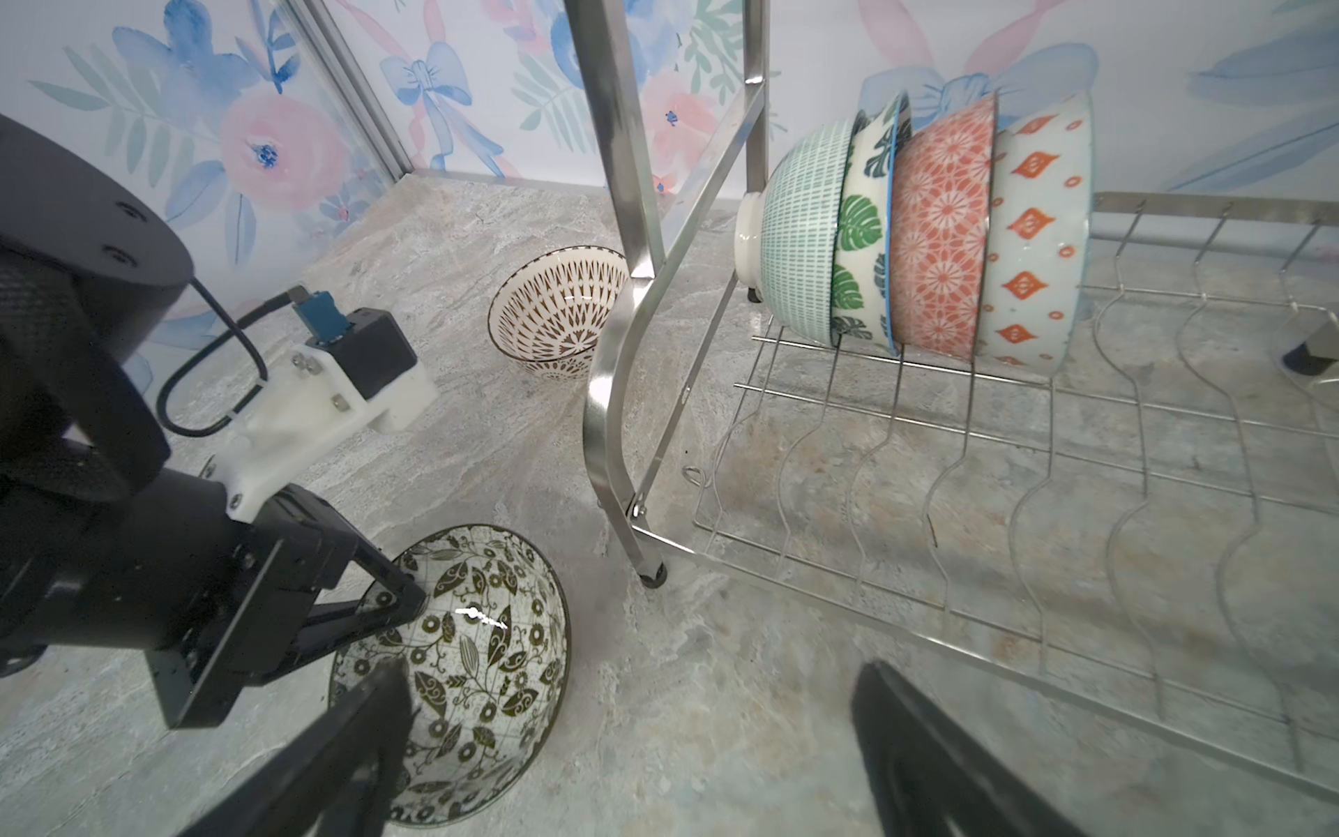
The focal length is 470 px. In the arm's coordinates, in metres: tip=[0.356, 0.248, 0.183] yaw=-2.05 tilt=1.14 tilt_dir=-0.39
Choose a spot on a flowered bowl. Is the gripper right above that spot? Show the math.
Flowered bowl: pixel (485, 646)
Where the gripper would land: (698, 756)
Error right in the image ≈ -0.108 m
Error up in the image ≈ 0.048 m
Image right, in the arm's axes = (cos(yaw), sin(yaw)) = (cos(-2.05), sin(-2.05)) = (-0.461, -0.887)
Image up, in the arm's axes = (-sin(yaw), cos(yaw)) = (0.887, -0.461)
Move = error right × image right + error up × image up = -0.108 × (-0.461, -0.887) + 0.048 × (0.887, -0.461) = (0.092, 0.074) m
Target = tip + move = (0.356, 0.248) + (0.092, 0.074) = (0.448, 0.322) m
Distance to move = √(0.092² + 0.074²) = 0.118 m
Lined up (within 0.02 m)? 0.118 ≥ 0.02, so no
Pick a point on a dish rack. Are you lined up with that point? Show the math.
Dish rack: pixel (1095, 536)
Where the gripper would land: (698, 756)
Error right in the image ≈ 0.213 m
Error up in the image ≈ 0.082 m
Image right, in the arm's axes = (cos(yaw), sin(yaw)) = (cos(-2.05), sin(-2.05)) = (-0.461, -0.887)
Image up, in the arm's axes = (-sin(yaw), cos(yaw)) = (0.887, -0.461)
Move = error right × image right + error up × image up = 0.213 × (-0.461, -0.887) + 0.082 × (0.887, -0.461) = (-0.025, -0.227) m
Target = tip + move = (0.356, 0.248) + (-0.025, -0.227) = (0.331, 0.021) m
Distance to move = √((-0.025)² + (-0.227)²) = 0.228 m
Lined up (within 0.02 m)? 0.228 ≥ 0.02, so no
